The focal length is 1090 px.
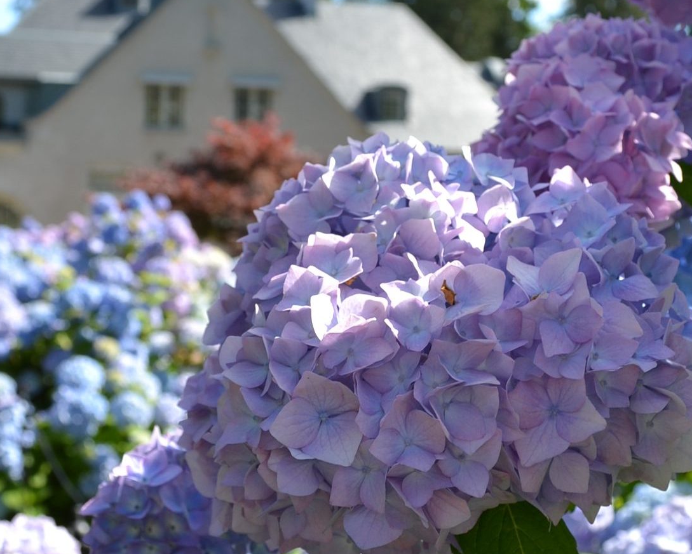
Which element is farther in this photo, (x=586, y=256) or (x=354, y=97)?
(x=354, y=97)

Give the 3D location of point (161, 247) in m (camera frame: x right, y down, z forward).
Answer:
(-0.97, -0.15, 5.67)

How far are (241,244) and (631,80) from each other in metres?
0.50

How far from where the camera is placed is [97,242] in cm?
553

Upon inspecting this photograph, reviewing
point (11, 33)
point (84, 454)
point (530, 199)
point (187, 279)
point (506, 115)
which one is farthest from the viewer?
point (11, 33)

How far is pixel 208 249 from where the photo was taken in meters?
6.58

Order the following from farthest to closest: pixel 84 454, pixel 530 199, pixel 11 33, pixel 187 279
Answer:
pixel 11 33
pixel 187 279
pixel 84 454
pixel 530 199

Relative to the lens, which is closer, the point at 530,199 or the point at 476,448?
the point at 476,448

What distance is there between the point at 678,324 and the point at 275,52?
2327 cm

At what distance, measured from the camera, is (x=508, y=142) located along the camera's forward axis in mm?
1195

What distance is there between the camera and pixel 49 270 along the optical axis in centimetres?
526

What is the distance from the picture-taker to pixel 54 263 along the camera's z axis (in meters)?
5.53

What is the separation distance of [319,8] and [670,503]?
26346mm

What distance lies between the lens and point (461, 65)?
28.0 m

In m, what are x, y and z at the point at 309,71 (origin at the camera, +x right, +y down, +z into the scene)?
(-0.79, -4.51, 23.67)

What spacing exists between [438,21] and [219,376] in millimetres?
41931

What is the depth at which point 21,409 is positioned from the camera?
405 cm

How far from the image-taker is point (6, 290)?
190 inches

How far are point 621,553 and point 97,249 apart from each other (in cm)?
378

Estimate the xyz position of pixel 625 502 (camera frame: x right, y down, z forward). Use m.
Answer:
(0.71, 0.58, 2.81)

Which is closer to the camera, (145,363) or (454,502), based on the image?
(454,502)

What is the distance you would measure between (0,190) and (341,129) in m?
7.36

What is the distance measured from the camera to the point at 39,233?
23.0 feet
